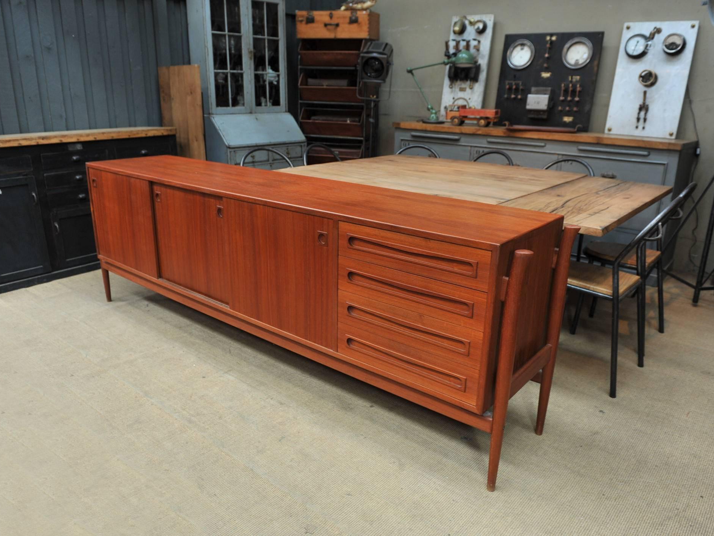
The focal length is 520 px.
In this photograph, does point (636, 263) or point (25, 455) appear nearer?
point (25, 455)

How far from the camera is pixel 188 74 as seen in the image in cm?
427

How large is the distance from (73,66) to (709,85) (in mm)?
4768

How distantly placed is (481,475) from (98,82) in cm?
410

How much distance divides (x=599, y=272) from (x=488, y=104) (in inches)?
111

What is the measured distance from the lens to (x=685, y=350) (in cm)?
276

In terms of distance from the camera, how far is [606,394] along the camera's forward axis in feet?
7.62

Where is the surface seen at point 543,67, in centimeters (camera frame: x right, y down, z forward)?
(160, -172, 446)

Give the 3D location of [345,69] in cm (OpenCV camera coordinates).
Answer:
(-12, -196, 515)

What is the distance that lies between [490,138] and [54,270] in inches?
135

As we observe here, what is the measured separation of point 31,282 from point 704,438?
3.86m

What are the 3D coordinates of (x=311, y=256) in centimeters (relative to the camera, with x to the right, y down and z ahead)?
(-17, -4, 198)

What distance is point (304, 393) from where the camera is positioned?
2.28 m

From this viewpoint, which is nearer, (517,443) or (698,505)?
(698,505)

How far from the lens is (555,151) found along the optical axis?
3972 millimetres

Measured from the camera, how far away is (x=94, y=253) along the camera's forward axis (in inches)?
152

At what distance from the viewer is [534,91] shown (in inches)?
176

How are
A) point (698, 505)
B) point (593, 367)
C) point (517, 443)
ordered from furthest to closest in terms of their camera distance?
1. point (593, 367)
2. point (517, 443)
3. point (698, 505)

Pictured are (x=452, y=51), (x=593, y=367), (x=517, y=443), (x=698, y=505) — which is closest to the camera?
(x=698, y=505)

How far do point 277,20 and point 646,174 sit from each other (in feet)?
11.5

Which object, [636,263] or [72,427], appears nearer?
[72,427]

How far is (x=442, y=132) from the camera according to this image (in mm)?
4514

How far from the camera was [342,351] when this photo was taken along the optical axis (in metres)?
2.00
